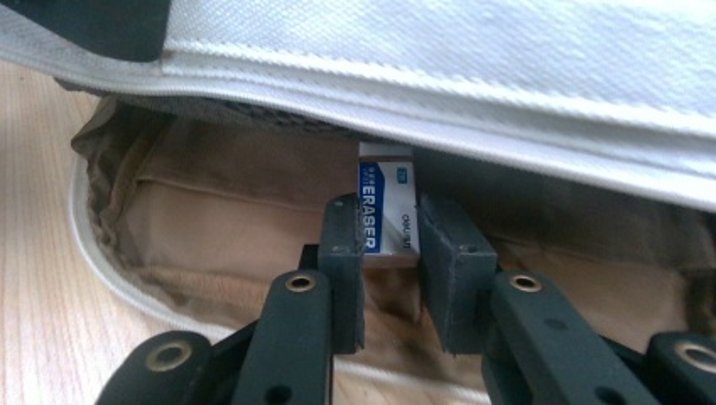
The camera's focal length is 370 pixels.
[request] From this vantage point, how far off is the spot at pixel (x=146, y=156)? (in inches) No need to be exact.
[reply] Depth: 6 in.
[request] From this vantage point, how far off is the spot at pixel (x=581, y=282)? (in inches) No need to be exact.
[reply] Depth: 5 in.
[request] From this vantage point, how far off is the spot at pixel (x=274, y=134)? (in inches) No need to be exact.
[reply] Depth: 6 in.
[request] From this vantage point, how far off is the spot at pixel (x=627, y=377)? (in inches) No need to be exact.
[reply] Depth: 2 in.
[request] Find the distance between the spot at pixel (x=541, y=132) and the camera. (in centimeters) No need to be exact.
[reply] Approximately 7 cm.
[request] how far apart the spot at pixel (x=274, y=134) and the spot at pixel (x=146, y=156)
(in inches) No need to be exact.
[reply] Looks like 2 in.
